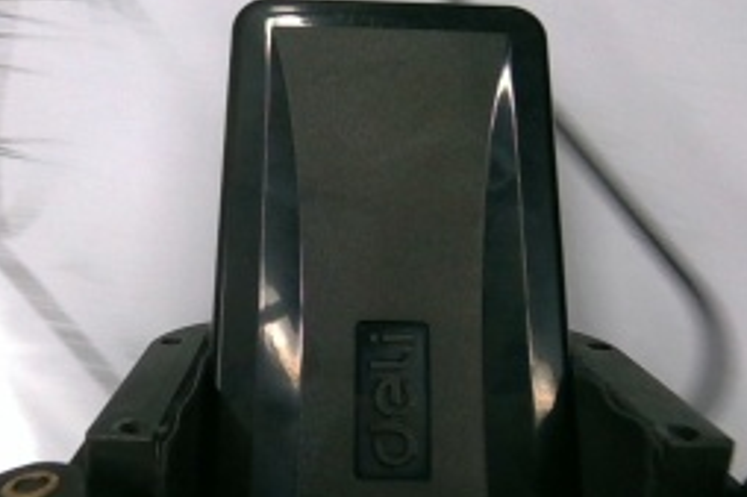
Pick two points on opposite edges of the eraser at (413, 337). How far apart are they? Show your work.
Real size ≈ 4.3 cm
Endpoints: (215, 336), (562, 339)
Size in pixels = √((562 - 215)² + (339 - 336)²) = 347 px
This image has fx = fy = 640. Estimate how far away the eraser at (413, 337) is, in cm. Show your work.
Distance from the camera = focal length × real size / size in pixels = 640 × 4.3 / 347 = 7.9 cm
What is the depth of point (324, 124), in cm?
8.3
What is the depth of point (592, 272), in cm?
11.8
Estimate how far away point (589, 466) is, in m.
0.073
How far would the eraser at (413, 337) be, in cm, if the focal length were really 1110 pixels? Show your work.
Distance from the camera = focal length × real size / size in pixels = 1110 × 4.3 / 347 = 13.8 cm
